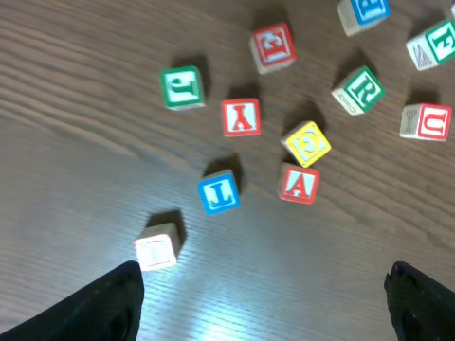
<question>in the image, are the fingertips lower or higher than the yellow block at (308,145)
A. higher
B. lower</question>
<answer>B</answer>
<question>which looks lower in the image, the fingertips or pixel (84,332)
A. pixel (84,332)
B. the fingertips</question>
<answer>A</answer>
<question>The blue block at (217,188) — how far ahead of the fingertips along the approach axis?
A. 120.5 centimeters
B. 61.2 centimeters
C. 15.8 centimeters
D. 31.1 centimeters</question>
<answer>C</answer>
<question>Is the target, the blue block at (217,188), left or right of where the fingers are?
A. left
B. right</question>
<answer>A</answer>
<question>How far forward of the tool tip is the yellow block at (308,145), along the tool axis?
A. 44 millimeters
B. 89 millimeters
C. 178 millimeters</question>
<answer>C</answer>
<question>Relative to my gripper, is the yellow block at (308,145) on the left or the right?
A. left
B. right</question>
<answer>B</answer>
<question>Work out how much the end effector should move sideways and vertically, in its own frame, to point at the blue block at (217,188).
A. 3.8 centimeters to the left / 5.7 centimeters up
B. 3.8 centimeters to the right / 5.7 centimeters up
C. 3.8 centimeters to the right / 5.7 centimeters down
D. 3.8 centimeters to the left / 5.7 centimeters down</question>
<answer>D</answer>
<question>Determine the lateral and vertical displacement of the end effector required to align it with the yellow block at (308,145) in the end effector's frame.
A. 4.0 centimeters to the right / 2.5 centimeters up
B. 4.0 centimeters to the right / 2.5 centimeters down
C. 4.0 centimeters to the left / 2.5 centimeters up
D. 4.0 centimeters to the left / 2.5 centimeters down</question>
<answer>B</answer>
